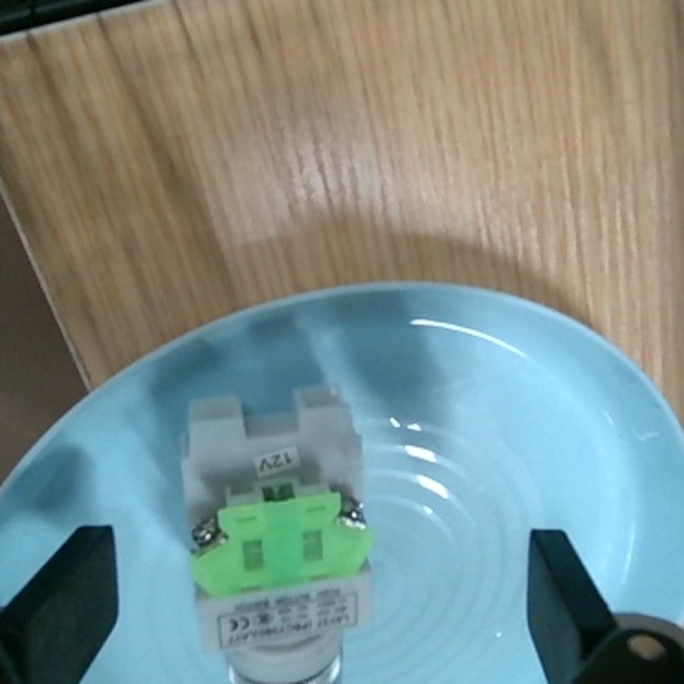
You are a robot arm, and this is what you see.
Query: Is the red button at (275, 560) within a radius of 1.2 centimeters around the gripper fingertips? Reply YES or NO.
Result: NO
